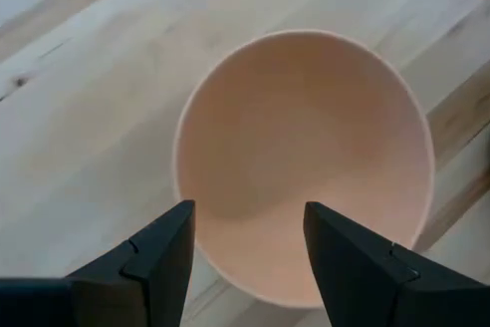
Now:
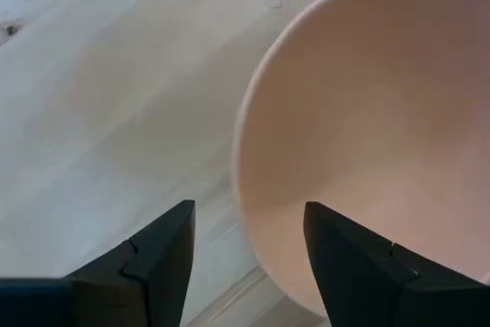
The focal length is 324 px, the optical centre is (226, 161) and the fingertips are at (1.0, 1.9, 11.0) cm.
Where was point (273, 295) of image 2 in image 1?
[240, 303]
